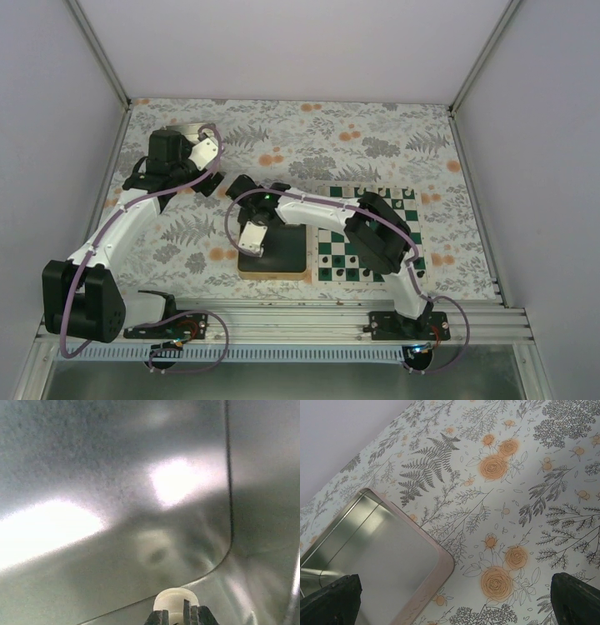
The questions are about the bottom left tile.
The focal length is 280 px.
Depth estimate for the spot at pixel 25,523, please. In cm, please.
9.1 cm
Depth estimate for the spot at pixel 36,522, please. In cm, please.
9.2 cm
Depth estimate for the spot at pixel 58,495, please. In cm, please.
8.8 cm
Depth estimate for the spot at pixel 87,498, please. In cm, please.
9.1 cm
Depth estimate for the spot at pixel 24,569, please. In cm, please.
10.4 cm
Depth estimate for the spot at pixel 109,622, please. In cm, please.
13.6 cm
